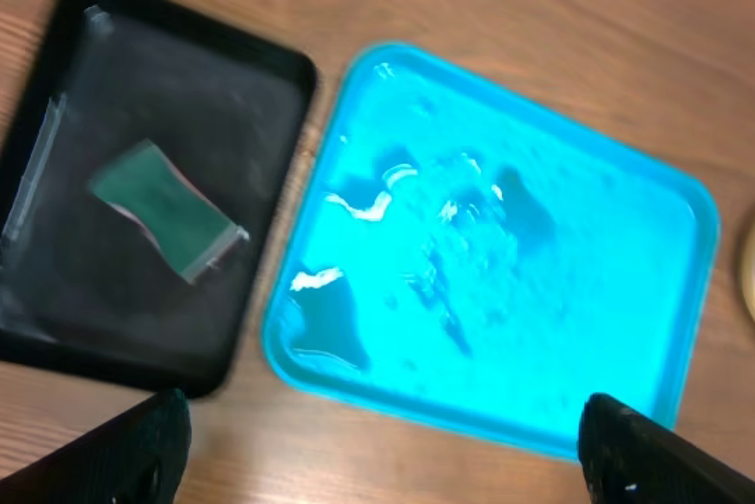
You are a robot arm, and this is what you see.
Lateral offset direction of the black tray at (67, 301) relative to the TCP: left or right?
left

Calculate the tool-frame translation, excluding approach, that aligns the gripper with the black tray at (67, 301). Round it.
0.23 m left, 0.11 m down

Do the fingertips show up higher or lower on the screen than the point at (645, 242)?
lower

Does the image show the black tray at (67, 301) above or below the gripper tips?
above

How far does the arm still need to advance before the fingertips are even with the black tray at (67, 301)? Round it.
0.21 m

